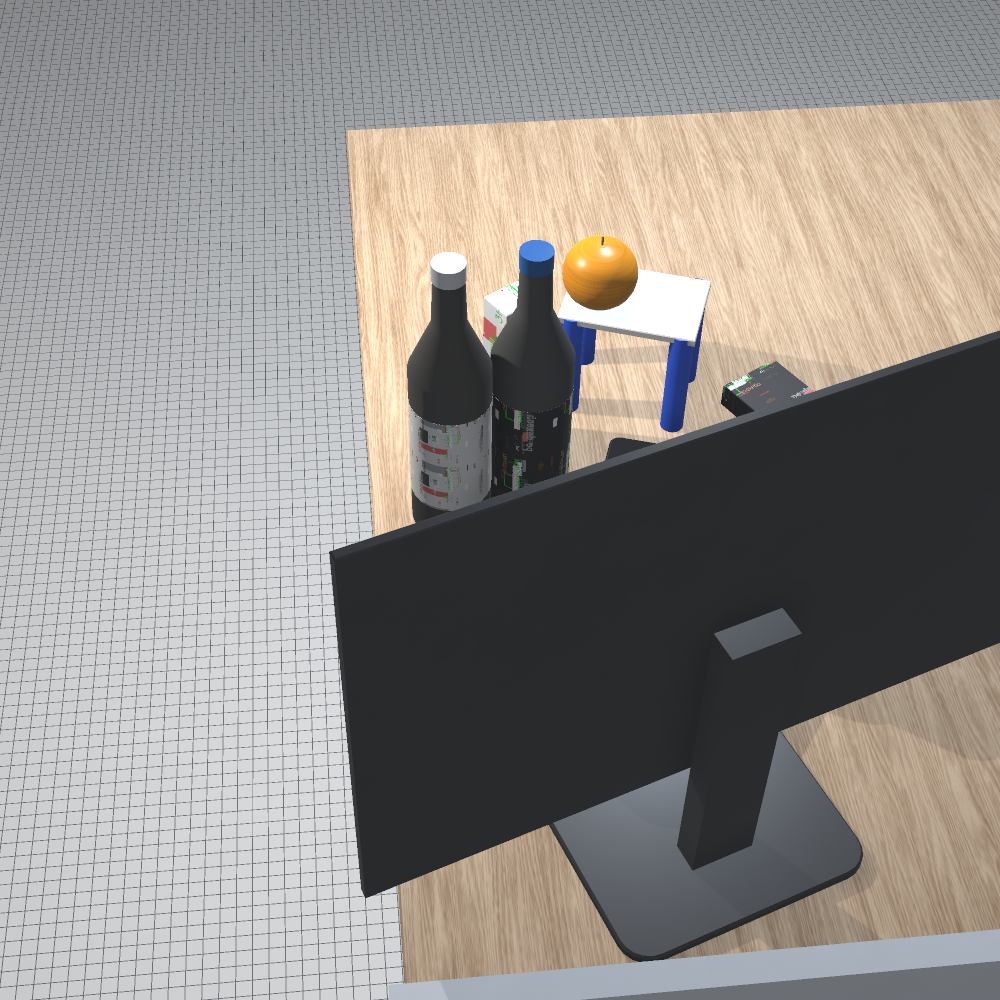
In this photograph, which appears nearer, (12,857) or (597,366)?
(597,366)

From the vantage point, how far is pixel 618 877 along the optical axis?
1.27 m

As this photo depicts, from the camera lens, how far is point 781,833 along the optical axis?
1296mm

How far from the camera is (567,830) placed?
4.248 feet

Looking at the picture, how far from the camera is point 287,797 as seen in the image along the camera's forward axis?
2107 mm

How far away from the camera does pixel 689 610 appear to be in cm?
106.1

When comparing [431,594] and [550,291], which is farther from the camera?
[550,291]

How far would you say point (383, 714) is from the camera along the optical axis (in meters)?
0.99

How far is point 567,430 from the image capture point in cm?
147.5

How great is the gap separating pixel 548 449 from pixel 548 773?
42.0 centimetres

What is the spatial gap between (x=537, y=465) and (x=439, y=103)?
194.5 cm

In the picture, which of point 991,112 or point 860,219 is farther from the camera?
point 991,112

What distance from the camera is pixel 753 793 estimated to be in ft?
4.02

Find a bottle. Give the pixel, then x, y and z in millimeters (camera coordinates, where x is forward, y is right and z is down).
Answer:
[531, 381], at (1405, 28, -104)

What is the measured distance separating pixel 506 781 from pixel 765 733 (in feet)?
0.66

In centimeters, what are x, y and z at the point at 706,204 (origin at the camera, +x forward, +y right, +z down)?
(190.5, 24.6, -35.1)

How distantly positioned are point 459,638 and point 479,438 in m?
0.50

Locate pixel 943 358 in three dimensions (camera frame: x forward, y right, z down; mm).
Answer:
(994, 275, -88)
